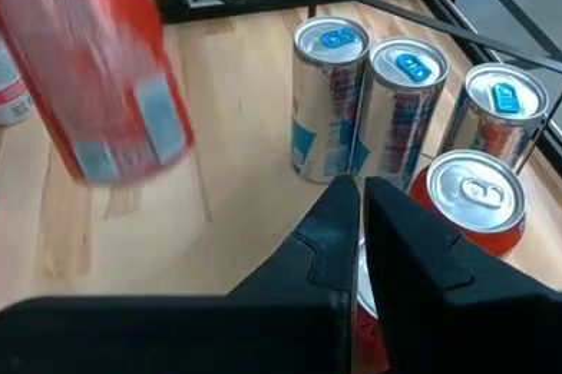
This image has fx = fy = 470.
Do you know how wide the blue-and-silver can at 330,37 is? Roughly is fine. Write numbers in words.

five centimetres

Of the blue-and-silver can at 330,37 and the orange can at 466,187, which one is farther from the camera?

the blue-and-silver can

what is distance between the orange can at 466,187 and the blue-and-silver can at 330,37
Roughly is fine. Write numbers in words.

fourteen centimetres

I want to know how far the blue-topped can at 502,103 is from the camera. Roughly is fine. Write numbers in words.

twenty-nine centimetres

